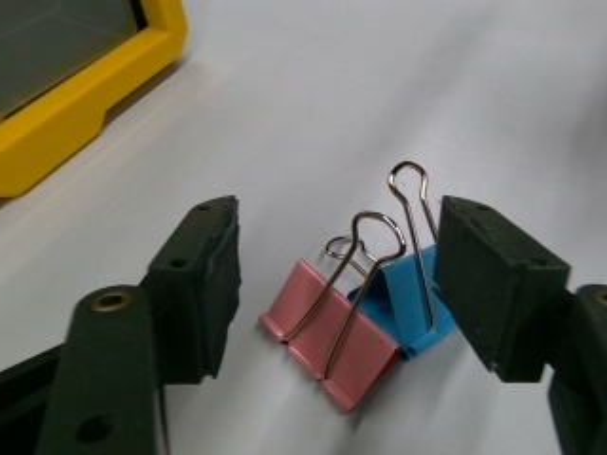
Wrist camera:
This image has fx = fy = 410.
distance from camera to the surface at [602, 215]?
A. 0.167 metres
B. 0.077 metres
A
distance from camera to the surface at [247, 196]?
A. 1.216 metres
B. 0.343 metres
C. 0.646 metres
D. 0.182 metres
D
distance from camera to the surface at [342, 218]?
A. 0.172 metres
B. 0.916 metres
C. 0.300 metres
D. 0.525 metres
A
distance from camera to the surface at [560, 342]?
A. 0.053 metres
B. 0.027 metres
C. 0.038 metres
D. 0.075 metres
D
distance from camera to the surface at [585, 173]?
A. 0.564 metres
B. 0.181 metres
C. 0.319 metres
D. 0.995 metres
B
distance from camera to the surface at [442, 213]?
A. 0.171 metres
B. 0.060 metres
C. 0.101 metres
C
